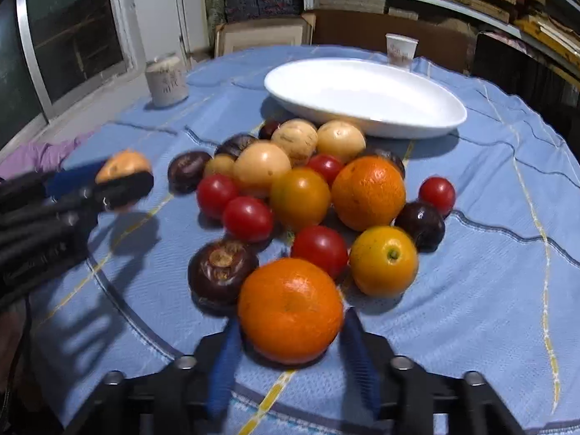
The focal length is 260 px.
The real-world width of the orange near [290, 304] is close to 4 cm.
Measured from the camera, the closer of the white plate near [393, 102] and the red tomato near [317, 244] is the red tomato.
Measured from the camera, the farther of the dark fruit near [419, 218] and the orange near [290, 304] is the dark fruit.
